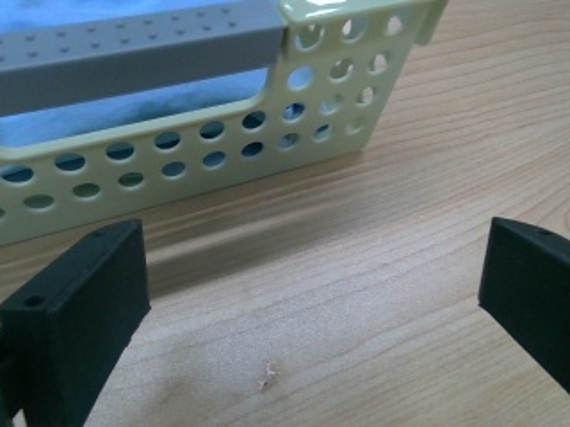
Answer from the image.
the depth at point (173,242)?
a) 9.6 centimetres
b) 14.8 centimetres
b) 14.8 centimetres

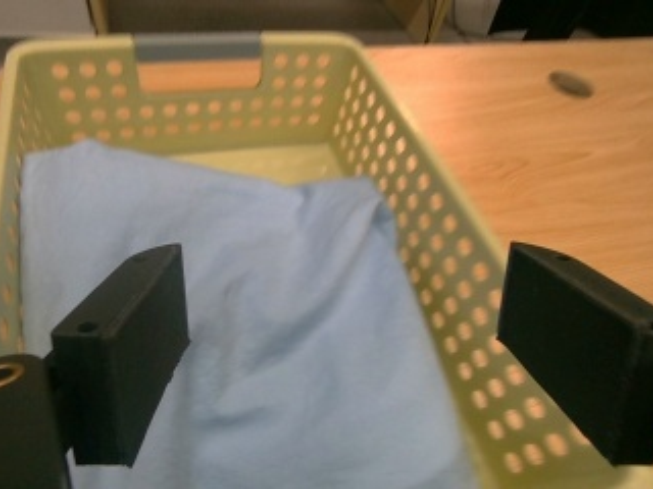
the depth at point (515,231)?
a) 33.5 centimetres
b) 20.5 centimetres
a) 33.5 centimetres

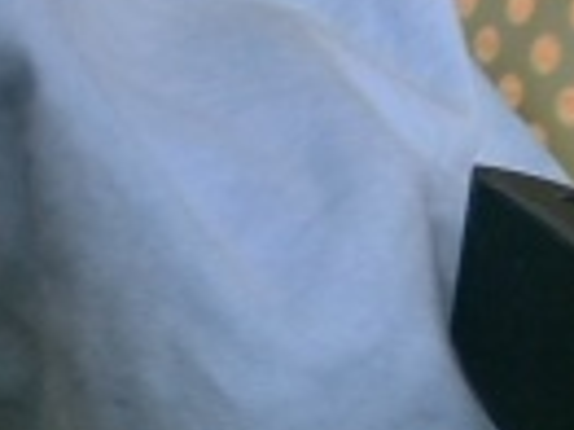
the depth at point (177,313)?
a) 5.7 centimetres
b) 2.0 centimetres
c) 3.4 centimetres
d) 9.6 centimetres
d) 9.6 centimetres

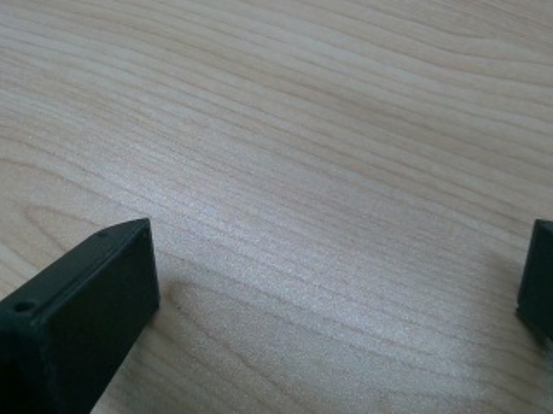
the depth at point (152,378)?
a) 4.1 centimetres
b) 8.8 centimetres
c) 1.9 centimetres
b) 8.8 centimetres

